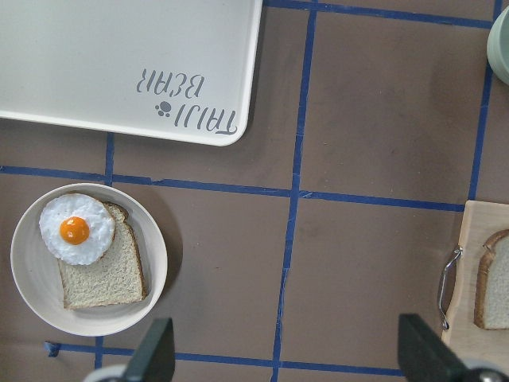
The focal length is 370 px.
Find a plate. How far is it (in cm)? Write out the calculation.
Position in the image: (34, 266)
Edges: (11, 259), (166, 259)
Size in the image = 166 - 11 = 155 px
Actual size ≈ 19.6 cm
Distance = focal length · actual size / size in the image = 370 · 19.6 / 155 = 46.8 cm
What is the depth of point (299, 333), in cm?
51.0
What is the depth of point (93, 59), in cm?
46.5
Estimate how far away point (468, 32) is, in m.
0.469
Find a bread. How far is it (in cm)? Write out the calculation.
Position in the image: (491, 294)
Edges: (491, 235), (491, 329)
Size in the image = 329 - 235 = 94 px
Actual size ≈ 12.7 cm
Distance = focal length · actual size / size in the image = 370 · 12.7 / 94 = 50.0 cm
